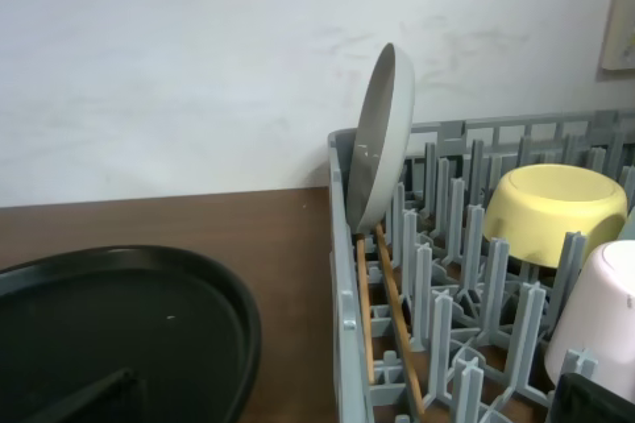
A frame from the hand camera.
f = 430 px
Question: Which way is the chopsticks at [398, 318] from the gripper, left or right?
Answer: right

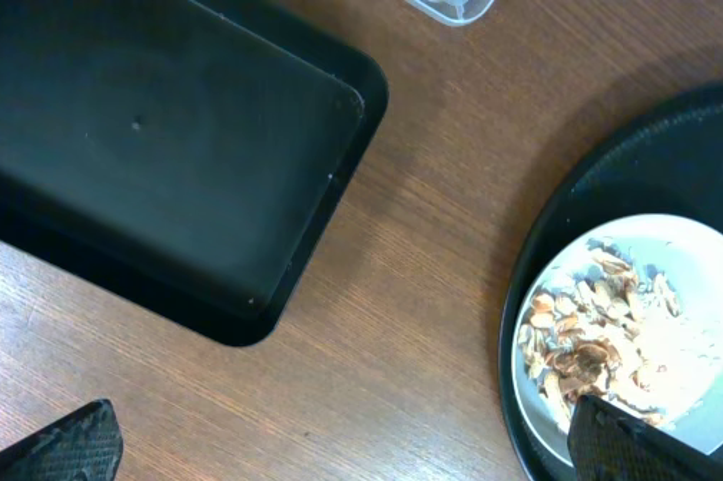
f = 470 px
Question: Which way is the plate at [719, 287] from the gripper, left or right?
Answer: right

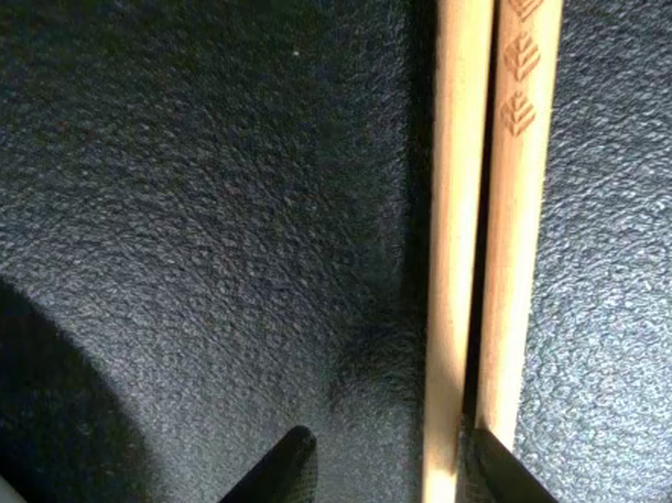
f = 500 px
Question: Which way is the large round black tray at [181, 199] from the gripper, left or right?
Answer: left

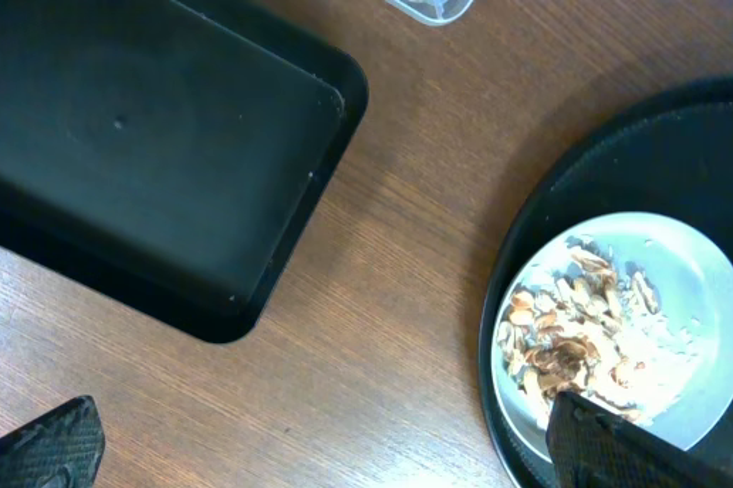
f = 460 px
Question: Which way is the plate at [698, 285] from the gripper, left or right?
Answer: right

